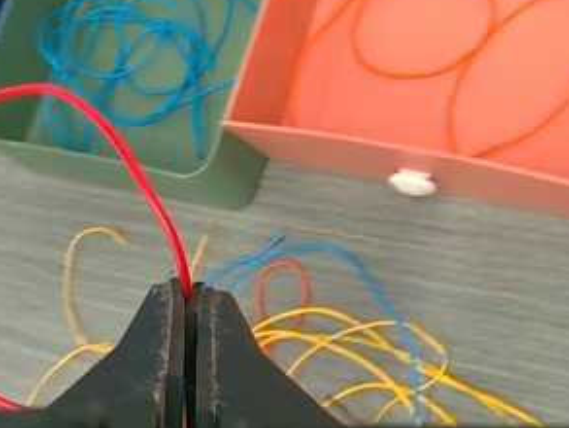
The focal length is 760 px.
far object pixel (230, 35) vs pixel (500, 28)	pixel (230, 35)
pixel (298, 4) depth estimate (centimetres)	41.4
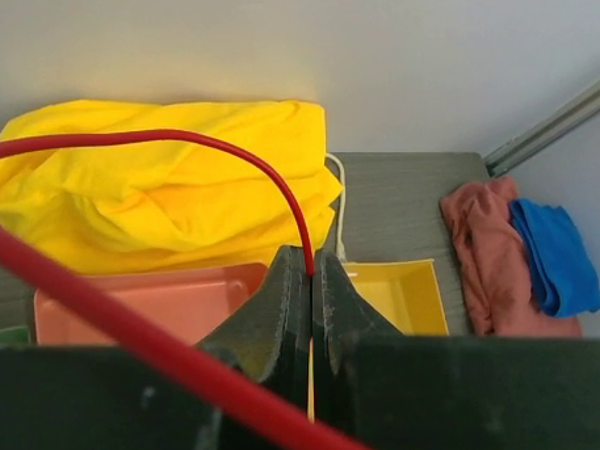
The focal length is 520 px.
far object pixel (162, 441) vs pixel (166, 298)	pixel (166, 298)
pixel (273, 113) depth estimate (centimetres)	47.1
